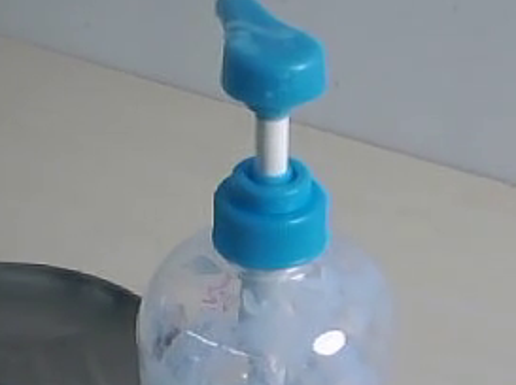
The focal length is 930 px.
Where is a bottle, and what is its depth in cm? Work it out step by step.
Pixel: (267, 312)
Edges: (139, 323), (388, 301)
Span in pixels = √((388 − 139)² + (323 − 301)²) = 250 px
Physical span ≈ 8.1 cm
Distance from the camera = focal length × physical span / span in pixels = 930 × 8.1 / 250 = 30.1 cm
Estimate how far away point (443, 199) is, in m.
0.685
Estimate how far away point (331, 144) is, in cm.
74.2
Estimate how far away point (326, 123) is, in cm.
75.7
